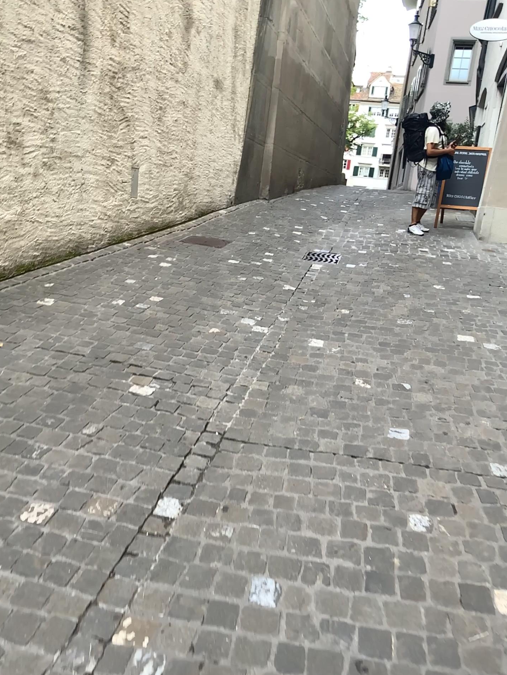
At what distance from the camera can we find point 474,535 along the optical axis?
201cm

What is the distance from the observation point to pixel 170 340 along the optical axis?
11.6ft

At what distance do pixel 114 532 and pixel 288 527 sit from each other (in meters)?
0.59

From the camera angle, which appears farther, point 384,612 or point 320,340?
point 320,340

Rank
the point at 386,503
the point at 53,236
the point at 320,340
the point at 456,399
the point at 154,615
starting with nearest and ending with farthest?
the point at 154,615 → the point at 386,503 → the point at 456,399 → the point at 320,340 → the point at 53,236

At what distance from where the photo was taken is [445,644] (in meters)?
1.59

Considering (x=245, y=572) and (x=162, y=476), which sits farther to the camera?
(x=162, y=476)

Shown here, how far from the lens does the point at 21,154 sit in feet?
13.5

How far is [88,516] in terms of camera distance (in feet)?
6.48

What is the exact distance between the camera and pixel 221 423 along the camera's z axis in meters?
2.68

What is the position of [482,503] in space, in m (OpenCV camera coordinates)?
(0.88, 0.63, 2.19)

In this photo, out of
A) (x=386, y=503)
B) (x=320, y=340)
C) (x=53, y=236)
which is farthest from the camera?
(x=53, y=236)

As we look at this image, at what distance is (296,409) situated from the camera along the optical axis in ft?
9.37

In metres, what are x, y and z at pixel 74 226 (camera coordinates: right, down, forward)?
(-1.53, -0.95, 4.86)

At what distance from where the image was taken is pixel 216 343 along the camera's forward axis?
3562 millimetres

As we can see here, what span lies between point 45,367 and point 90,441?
30.2 inches

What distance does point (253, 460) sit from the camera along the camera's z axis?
240 cm

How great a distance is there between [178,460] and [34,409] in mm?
742

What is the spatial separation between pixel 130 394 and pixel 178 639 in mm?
1441

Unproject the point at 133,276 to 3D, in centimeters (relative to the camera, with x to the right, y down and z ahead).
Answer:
(-98, -50, 466)

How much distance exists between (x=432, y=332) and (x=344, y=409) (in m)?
1.42

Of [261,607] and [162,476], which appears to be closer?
[261,607]

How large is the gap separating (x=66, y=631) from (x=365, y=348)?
2.54m
